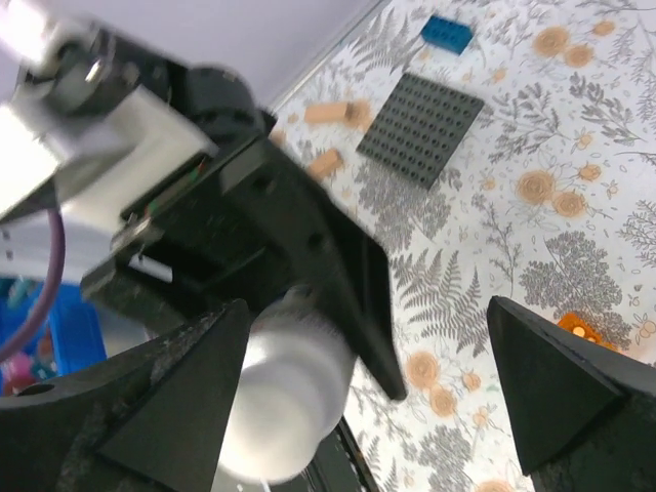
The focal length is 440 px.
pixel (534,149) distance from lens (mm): 478
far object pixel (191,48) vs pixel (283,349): pixel (191,48)
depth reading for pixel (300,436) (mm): 150
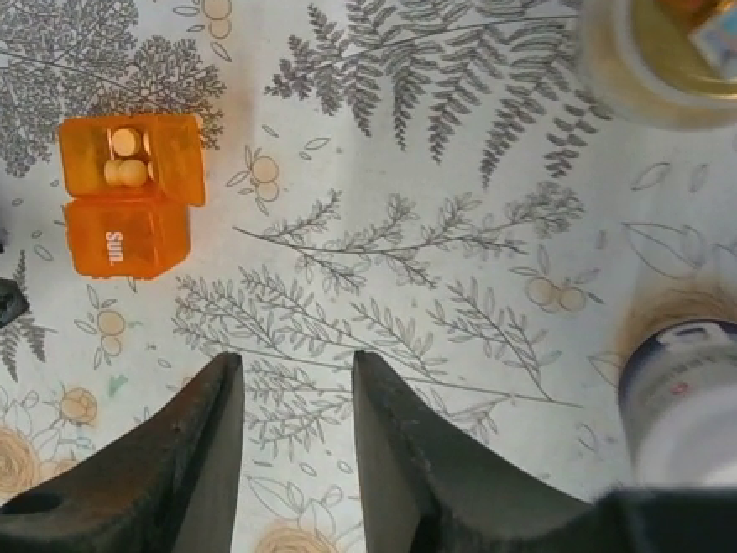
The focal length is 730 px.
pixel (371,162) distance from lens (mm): 254
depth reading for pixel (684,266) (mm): 240
